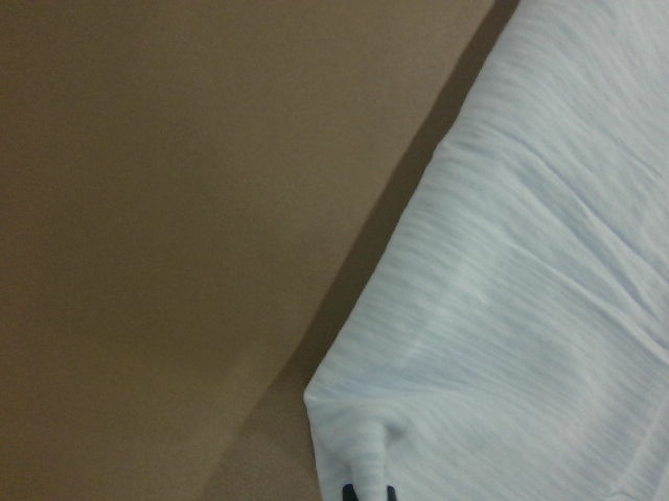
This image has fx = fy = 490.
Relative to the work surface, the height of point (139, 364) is 0 centimeters.
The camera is 16 centimeters above the work surface.
